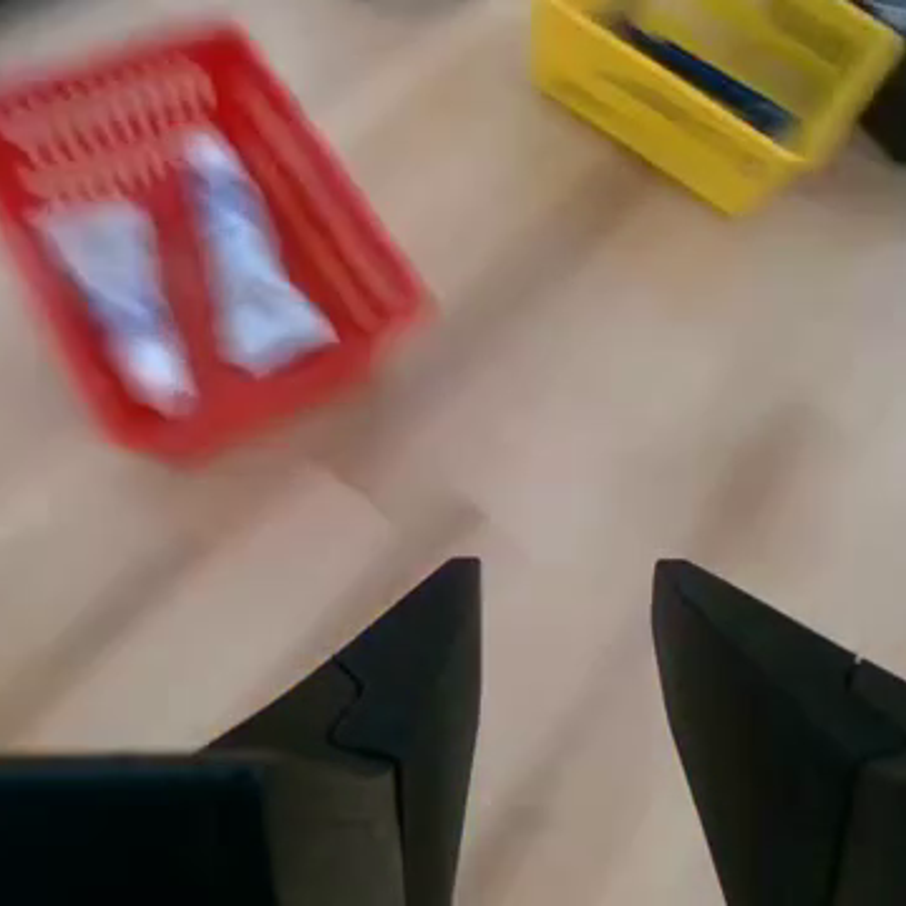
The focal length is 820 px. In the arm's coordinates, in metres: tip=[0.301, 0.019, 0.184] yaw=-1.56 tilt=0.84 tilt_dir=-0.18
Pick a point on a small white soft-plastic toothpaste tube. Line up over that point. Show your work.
Small white soft-plastic toothpaste tube: at (270, 318)
Spot straight below the gripper: (416, 769)
Offset right in the picture ≈ -0.066 m
Offset up in the picture ≈ 0.161 m
Picture right, in the arm's axes = (cos(yaw), sin(yaw)) = (cos(-1.56), sin(-1.56)) = (0.011, -1.000)
Picture up, in the arm's axes = (-sin(yaw), cos(yaw)) = (1.000, 0.011)
Move = offset right · picture right + offset up · picture up = -0.066 · (0.011, -1.000) + 0.161 · (1.000, 0.011) = (0.160, 0.068) m
Goal = tip + move = (0.301, 0.019) + (0.160, 0.068) = (0.461, 0.087) m
Distance to move = √(0.160² + 0.068²) = 0.174 m
Lined up already (within 0.02 m)? 0.174 ≥ 0.02, so no
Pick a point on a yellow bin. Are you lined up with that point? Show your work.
Yellow bin: at (806, 49)
Spot straight below the gripper: (416, 769)
Offset right in the picture ≈ 0.175 m
Offset up in the picture ≈ 0.337 m
Picture right, in the arm's axes = (cos(yaw), sin(yaw)) = (cos(-1.56), sin(-1.56)) = (0.011, -1.000)
Picture up, in the arm's axes = (-sin(yaw), cos(yaw)) = (1.000, 0.011)
Move = offset right · picture right + offset up · picture up = 0.175 · (0.011, -1.000) + 0.337 · (1.000, 0.011) = (0.339, -0.171) m
Goal = tip + move = (0.301, 0.019) + (0.339, -0.171) = (0.640, -0.152) m
Distance to move = √(0.339² + (-0.171)²) = 0.380 m
Lined up (within 0.02 m)? 0.380 ≥ 0.02, so no
